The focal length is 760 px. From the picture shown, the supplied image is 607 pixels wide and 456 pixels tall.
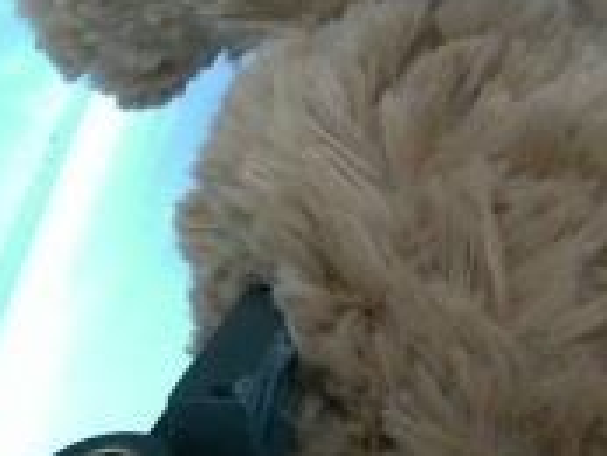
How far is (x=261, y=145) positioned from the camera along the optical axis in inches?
3.68

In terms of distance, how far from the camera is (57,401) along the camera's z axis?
8.82 inches

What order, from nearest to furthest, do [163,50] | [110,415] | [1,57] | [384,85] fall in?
[384,85], [163,50], [110,415], [1,57]

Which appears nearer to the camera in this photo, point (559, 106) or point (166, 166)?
point (559, 106)

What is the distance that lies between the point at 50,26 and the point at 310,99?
0.101 metres

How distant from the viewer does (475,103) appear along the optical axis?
8.8cm

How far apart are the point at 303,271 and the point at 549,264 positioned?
0.027 meters

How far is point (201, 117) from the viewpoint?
0.831ft

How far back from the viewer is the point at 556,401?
0.237ft

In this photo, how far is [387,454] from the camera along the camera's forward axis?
0.076m

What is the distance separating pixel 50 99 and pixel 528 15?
0.210m

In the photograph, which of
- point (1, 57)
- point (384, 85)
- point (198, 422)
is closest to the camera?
point (198, 422)

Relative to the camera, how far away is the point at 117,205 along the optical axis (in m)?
0.247

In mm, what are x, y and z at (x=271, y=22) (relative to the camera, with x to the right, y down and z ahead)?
(-5, -34, 132)

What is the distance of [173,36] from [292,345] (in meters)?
0.107

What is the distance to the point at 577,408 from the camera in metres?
0.072

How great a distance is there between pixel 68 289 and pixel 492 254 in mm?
183

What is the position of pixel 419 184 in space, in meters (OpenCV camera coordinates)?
(0.013, -0.005, 0.085)

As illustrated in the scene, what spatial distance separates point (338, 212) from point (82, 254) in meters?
0.172

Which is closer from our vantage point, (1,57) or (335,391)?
(335,391)

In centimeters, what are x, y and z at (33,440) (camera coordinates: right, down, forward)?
(-7.1, 5.8, 22.1)

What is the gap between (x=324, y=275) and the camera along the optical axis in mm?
84

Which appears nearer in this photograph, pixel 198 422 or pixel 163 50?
pixel 198 422
